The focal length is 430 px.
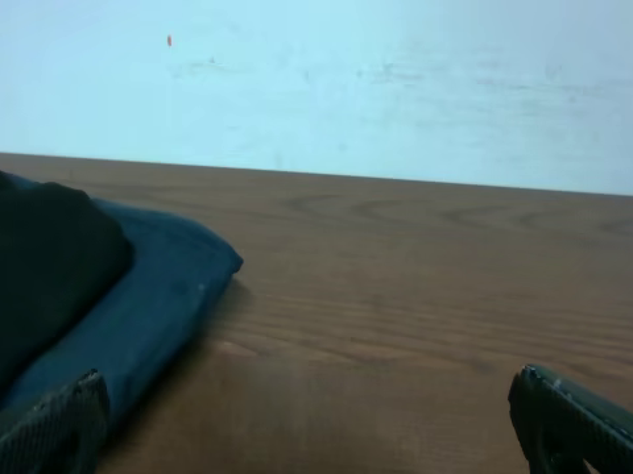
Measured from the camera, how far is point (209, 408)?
279mm

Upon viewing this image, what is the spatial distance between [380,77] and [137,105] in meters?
0.328

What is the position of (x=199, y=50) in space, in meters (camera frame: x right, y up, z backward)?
(-0.147, 0.235, -0.537)

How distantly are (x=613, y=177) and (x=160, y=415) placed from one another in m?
0.653

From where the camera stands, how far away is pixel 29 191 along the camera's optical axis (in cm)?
25.9

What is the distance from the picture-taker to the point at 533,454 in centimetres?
8.8

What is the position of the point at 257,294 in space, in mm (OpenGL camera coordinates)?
(-53, -51, -383)

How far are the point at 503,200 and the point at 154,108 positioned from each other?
0.488m

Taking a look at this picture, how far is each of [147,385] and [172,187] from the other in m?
0.363

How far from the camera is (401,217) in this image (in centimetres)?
52.3

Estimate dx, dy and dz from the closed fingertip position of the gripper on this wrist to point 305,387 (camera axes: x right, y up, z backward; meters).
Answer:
(-0.006, -0.072, -0.204)

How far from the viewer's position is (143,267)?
0.275 metres

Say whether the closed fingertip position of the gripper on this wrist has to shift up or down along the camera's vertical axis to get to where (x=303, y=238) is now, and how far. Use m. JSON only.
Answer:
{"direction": "up", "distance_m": 0.032}

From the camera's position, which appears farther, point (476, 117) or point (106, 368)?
point (476, 117)

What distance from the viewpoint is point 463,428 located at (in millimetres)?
280

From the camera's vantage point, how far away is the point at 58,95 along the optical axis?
1.888 feet

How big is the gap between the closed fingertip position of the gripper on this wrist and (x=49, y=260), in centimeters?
20.6

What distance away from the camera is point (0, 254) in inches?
8.87

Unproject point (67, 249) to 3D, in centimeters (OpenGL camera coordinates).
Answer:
(-14.4, -0.7, -24.5)

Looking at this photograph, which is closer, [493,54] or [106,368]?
[106,368]

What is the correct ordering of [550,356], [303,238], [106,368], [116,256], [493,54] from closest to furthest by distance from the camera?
[106,368], [116,256], [550,356], [303,238], [493,54]

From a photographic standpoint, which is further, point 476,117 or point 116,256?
point 476,117

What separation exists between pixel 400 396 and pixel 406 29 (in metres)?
0.428

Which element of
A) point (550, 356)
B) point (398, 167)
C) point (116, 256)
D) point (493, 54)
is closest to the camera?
point (116, 256)

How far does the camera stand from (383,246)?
0.464 m

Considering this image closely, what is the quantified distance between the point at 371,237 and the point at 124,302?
0.288 meters

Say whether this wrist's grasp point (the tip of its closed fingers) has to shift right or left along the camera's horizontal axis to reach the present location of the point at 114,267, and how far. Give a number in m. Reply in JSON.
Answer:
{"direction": "left", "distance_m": 0.123}
